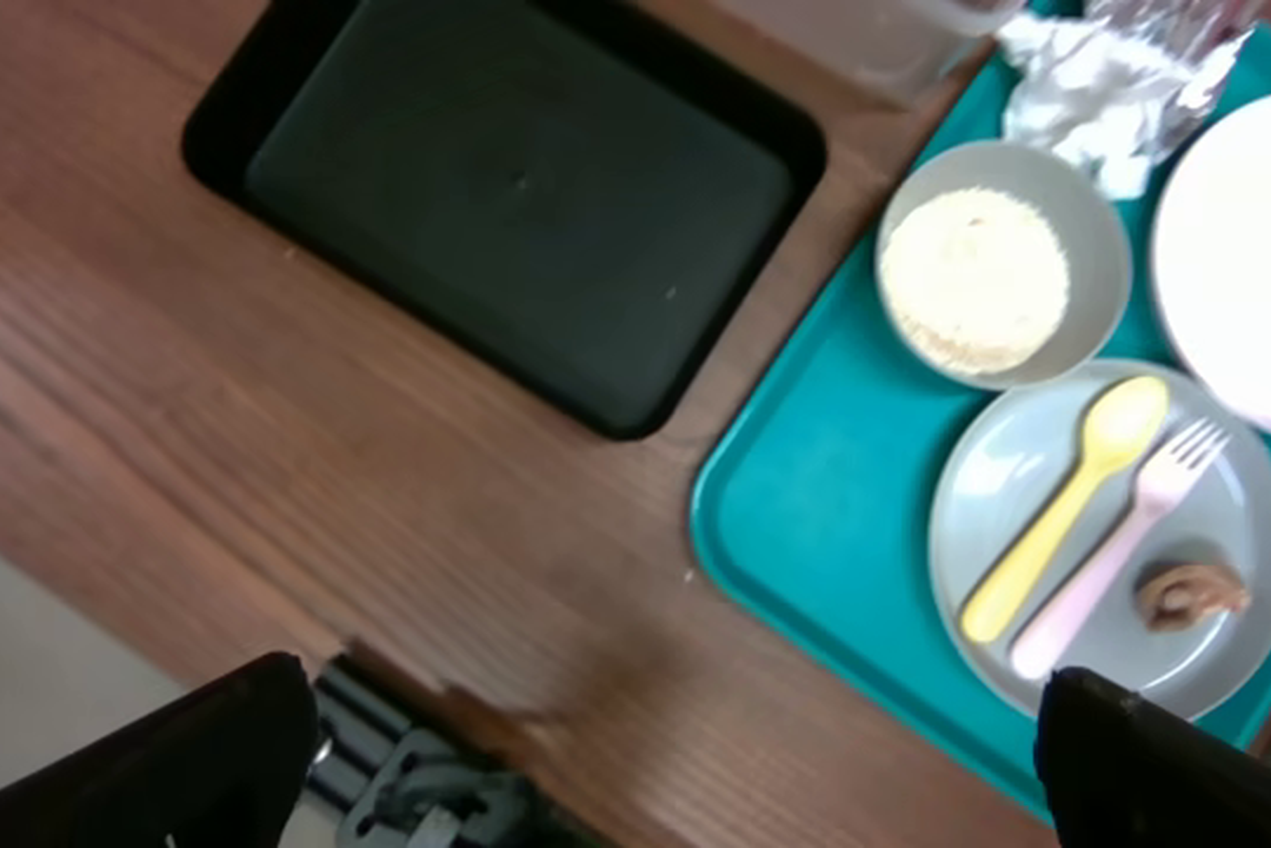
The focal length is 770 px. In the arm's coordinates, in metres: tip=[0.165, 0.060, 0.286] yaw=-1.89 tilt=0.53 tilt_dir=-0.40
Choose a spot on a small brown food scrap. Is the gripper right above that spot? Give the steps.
Small brown food scrap: at (1189, 592)
Going straight down, the gripper lands at: (646, 532)
Gap right in the image ≈ 0.270 m
Gap up in the image ≈ -0.027 m
Image right, in the arm's axes = (cos(yaw), sin(yaw)) = (cos(-1.89), sin(-1.89)) = (-0.314, -0.949)
Image up, in the arm's axes = (-sin(yaw), cos(yaw)) = (0.949, -0.314)
Move = gap right × image right + gap up × image up = 0.270 × (-0.314, -0.949) + (-0.027) × (0.949, -0.314) = (-0.110, -0.248) m
Target = tip + move = (0.165, 0.060) + (-0.110, -0.248) = (0.055, -0.188) m
Length of the move = √((-0.110)² + (-0.248)²) = 0.271 m
Lined up (within 0.02 m)? 0.271 ≥ 0.02, so no
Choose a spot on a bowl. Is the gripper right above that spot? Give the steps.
Bowl: at (1001, 166)
Going straight down, the gripper lands at: (646, 532)
Gap right in the image ≈ 0.171 m
Gap up in the image ≈ 0.183 m
Image right, in the arm's axes = (cos(yaw), sin(yaw)) = (cos(-1.89), sin(-1.89)) = (-0.314, -0.949)
Image up, in the arm's axes = (-sin(yaw), cos(yaw)) = (0.949, -0.314)
Move = gap right × image right + gap up × image up = 0.171 × (-0.314, -0.949) + 0.183 × (0.949, -0.314) = (0.120, -0.220) m
Target = tip + move = (0.165, 0.060) + (0.120, -0.220) = (0.285, -0.160) m
Length of the move = √(0.120² + (-0.220)²) = 0.251 m
Lined up (within 0.02 m)? 0.251 ≥ 0.02, so no
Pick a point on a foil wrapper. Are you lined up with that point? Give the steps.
Foil wrapper: at (1123, 67)
Going straight down, the gripper lands at: (646, 532)
Gap right in the image ≈ 0.228 m
Gap up in the image ≈ 0.230 m
Image right, in the arm's axes = (cos(yaw), sin(yaw)) = (cos(-1.89), sin(-1.89)) = (-0.314, -0.949)
Image up, in the arm's axes = (-sin(yaw), cos(yaw)) = (0.949, -0.314)
Move = gap right × image right + gap up × image up = 0.228 × (-0.314, -0.949) + 0.230 × (0.949, -0.314) = (0.147, -0.289) m
Target = tip + move = (0.165, 0.060) + (0.147, -0.289) = (0.312, -0.229) m
Length of the move = √(0.147² + (-0.289)²) = 0.324 m
Lined up (within 0.02 m)? 0.324 ≥ 0.02, so no
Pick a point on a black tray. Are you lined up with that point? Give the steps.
Black tray: at (537, 168)
Going straight down, the gripper lands at: (646, 532)
Gap right in the image ≈ -0.060 m
Gap up in the image ≈ 0.189 m
Image right, in the arm's axes = (cos(yaw), sin(yaw)) = (cos(-1.89), sin(-1.89)) = (-0.314, -0.949)
Image up, in the arm's axes = (-sin(yaw), cos(yaw)) = (0.949, -0.314)
Move = gap right × image right + gap up × image up = -0.060 × (-0.314, -0.949) + 0.189 × (0.949, -0.314) = (0.198, -0.002) m
Target = tip + move = (0.165, 0.060) + (0.198, -0.002) = (0.363, 0.058) m
Length of the move = √(0.198² + (-0.002)²) = 0.198 m
Lined up (within 0.02 m)? 0.198 ≥ 0.02, so no
